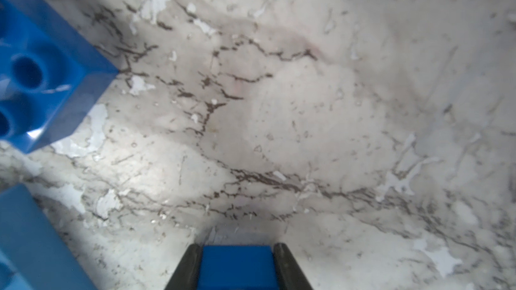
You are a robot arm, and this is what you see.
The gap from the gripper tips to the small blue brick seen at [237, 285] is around 1.7 centimetres.
